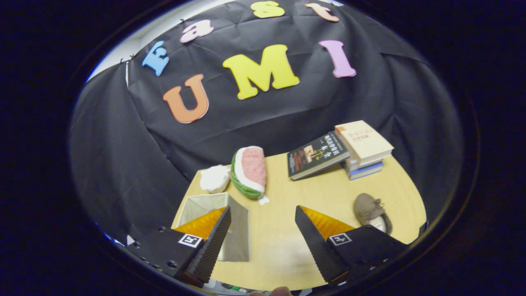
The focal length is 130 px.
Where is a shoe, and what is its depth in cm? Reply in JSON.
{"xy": [370, 210], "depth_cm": 26.2}
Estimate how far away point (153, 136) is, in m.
0.774
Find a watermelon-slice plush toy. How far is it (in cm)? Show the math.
Location: (249, 167)
Edge pixels: (230, 172), (266, 172)
Size in the image = 266 - 230 = 36 px
Actual size: about 14.6 cm
Distance = focal length * actual size / size in the image = 130 * 14.6 / 36 = 52.7 cm
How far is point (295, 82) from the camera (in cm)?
62.1
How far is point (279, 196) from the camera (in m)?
0.509
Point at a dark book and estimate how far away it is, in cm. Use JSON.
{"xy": [324, 152], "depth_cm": 51.4}
